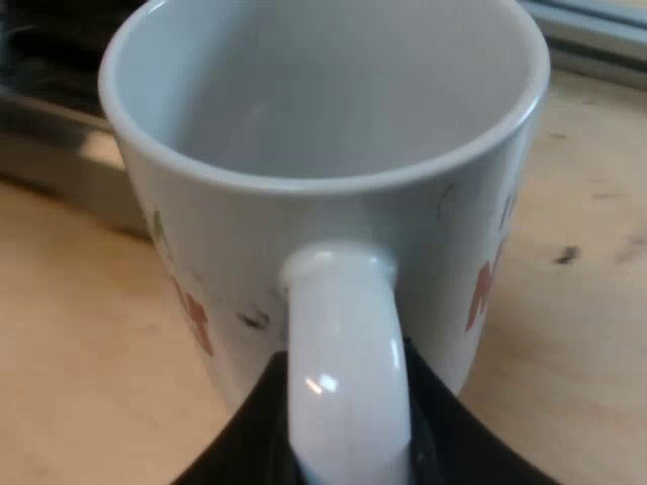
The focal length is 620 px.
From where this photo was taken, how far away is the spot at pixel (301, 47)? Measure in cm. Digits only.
15.3
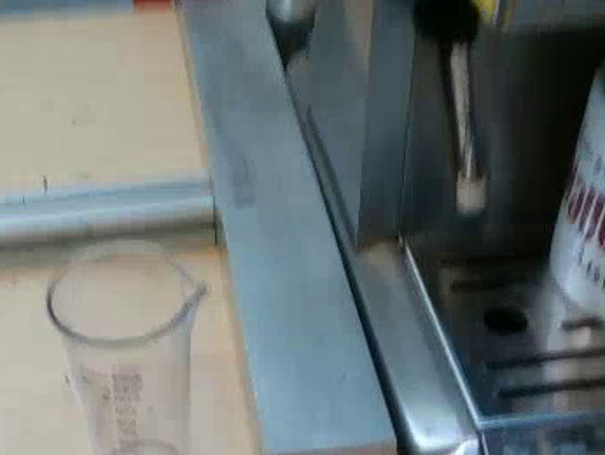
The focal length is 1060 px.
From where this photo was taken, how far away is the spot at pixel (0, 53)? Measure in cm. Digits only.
72.0
